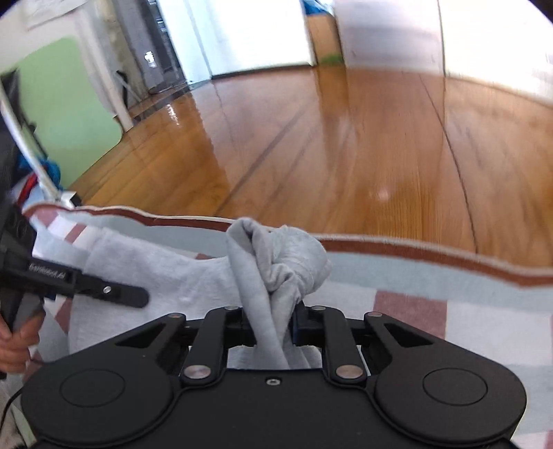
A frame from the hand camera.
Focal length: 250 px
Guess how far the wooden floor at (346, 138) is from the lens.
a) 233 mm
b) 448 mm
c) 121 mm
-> b
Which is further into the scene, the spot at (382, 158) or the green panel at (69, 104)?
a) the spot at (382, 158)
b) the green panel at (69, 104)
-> b
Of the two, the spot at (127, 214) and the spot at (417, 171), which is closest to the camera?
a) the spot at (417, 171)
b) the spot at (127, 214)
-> a
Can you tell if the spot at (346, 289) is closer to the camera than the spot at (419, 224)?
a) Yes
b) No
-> a
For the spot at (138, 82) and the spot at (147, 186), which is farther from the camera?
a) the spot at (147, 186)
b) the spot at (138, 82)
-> b
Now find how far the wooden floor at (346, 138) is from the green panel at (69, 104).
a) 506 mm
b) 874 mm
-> b
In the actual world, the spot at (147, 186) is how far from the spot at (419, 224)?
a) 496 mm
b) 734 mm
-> a
